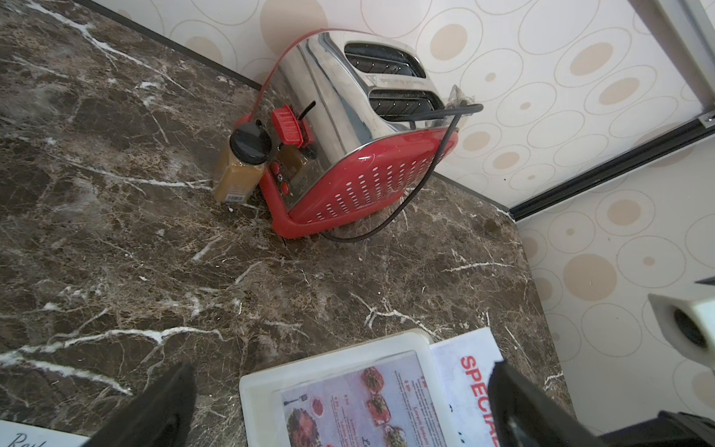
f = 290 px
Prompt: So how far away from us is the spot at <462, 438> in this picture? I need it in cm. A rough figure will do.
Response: 19 cm.

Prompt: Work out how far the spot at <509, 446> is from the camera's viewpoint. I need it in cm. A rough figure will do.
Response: 9 cm.

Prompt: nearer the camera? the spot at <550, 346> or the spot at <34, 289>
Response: Going with the spot at <34, 289>.

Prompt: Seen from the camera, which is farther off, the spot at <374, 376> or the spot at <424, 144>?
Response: The spot at <424, 144>, I'd say.

